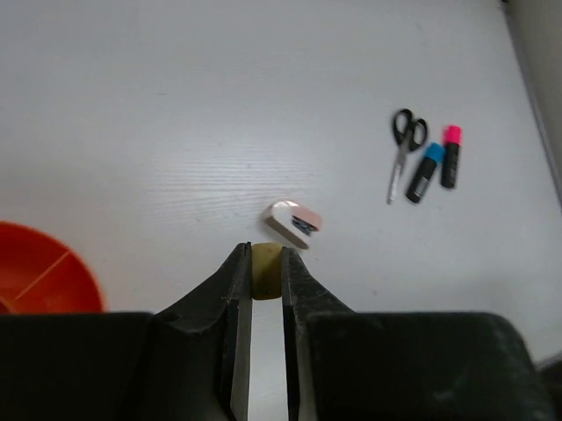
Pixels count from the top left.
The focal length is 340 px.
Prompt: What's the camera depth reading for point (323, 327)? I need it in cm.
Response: about 3.4 centimetres

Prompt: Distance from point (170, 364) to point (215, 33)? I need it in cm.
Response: about 45.0 centimetres

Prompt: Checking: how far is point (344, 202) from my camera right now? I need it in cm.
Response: about 44.7 centimetres

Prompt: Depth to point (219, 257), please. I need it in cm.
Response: about 36.8 centimetres

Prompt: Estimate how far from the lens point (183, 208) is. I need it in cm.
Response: about 36.3 centimetres

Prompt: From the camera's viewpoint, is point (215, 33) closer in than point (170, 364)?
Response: nope

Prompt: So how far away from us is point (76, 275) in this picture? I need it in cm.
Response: about 24.1 centimetres

